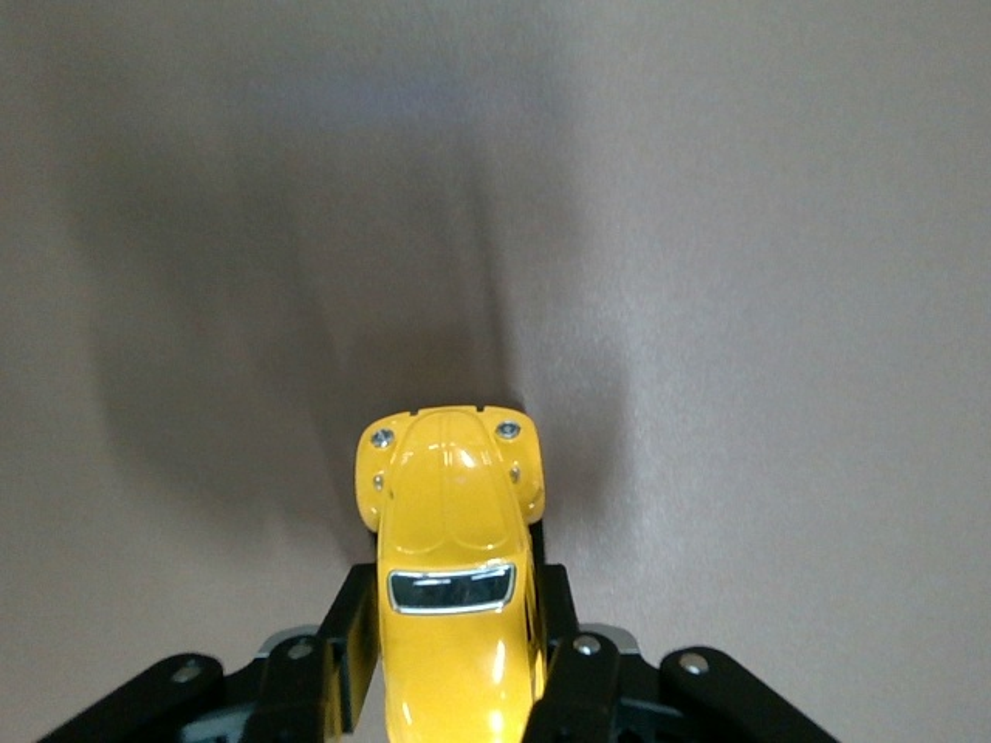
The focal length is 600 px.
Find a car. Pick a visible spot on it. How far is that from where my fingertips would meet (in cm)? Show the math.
Where the fingertips would meet: at (459, 592), depth ≈ 16.4 cm
Car: at (449, 479), depth ≈ 13.6 cm
Ahead = object depth - fingertip depth = 13.6 - 16.4 = -2.8 cm
Right of the fingertips ≈ 0.0 cm
Down from the fingertips ≈ -3.6 cm
Distance = sqrt(ahead^2 + right^2 + down^2) = sqrt((-2.8)^2 + 0.0^2 + (-3.6)^2) = 4.6 cm
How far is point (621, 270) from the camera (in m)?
0.154
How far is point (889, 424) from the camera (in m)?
0.161
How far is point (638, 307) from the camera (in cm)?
15.6
